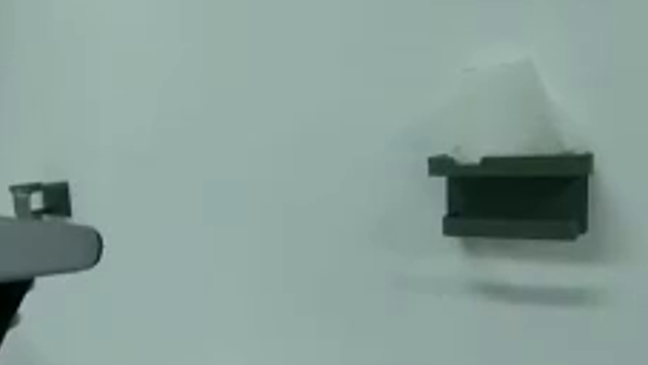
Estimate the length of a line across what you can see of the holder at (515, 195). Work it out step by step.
True size ≈ 16.7 cm
Edges: (446, 196), (589, 196)
Apparent size = 589 - 446 = 143 px
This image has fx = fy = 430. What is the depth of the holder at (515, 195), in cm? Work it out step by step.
Depth = focal length × true size / apparent size = 430 × 16.7 / 143 = 50.2 cm
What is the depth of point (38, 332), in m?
1.27
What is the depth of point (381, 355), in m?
0.59
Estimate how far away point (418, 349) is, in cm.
55.7
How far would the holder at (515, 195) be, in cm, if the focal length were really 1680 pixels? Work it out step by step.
Depth = focal length × true size / apparent size = 1680 × 16.7 / 143 = 196.2 cm
